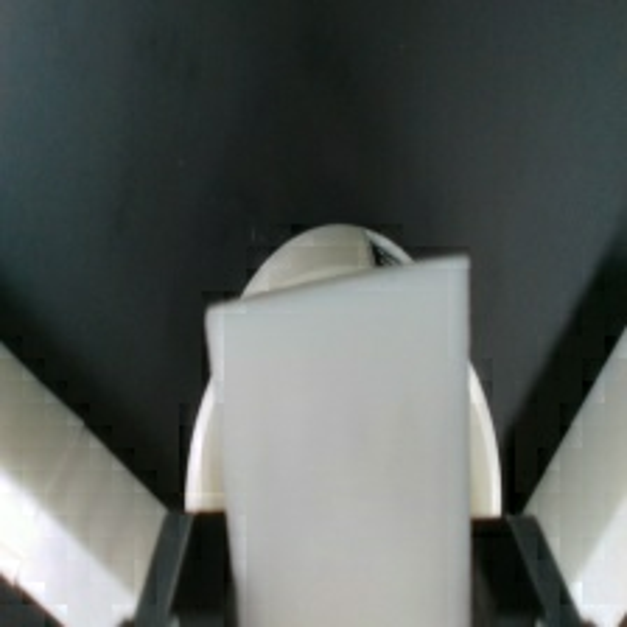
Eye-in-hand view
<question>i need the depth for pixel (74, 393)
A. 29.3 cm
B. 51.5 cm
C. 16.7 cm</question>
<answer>C</answer>
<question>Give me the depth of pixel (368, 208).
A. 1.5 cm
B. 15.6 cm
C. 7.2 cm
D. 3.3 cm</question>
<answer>B</answer>
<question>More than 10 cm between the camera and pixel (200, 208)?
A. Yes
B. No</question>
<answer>A</answer>
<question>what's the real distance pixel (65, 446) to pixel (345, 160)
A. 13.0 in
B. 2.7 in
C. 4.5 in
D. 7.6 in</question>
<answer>C</answer>
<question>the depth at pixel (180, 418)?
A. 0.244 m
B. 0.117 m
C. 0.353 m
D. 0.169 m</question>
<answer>D</answer>
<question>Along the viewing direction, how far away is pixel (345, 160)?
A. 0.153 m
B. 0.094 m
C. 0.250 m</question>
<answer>A</answer>
